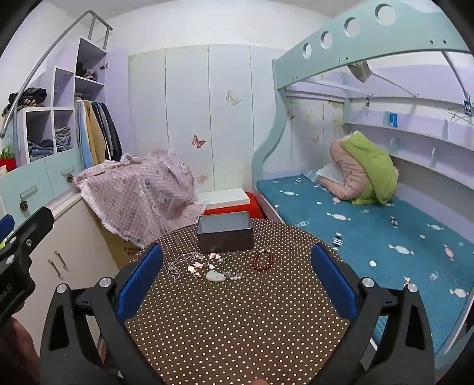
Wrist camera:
Input: How wide is the open grey box, so I know how far to open the claw?
A: 6.8 centimetres B: 3.3 centimetres C: 13.9 centimetres
Output: C: 13.9 centimetres
Input: Is the pale pendant or the dotted round table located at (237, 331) the nearer one?
A: the pale pendant B: the dotted round table
Output: B: the dotted round table
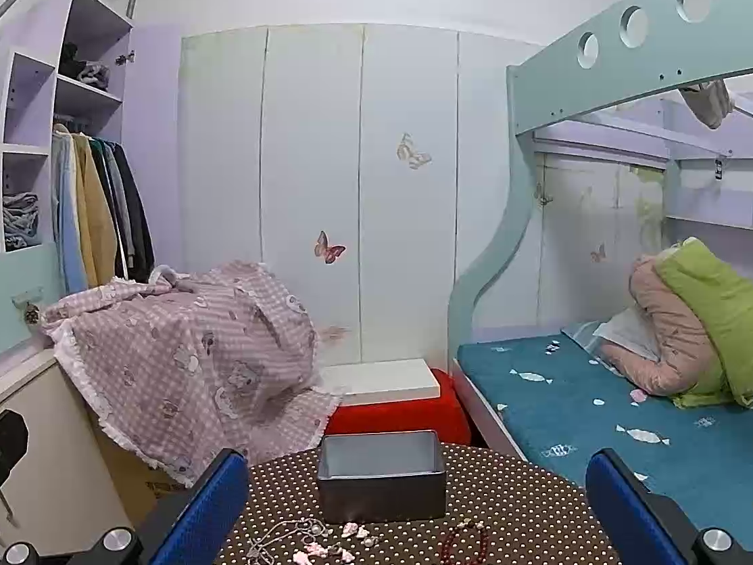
Input: How wide is the grey open box, so I know how far to open the claw?
A: 13.9 centimetres B: 9.1 centimetres
Output: A: 13.9 centimetres
Input: Is the pink checked cloth or the grey open box the nearer one?
A: the pink checked cloth B: the grey open box
Output: B: the grey open box
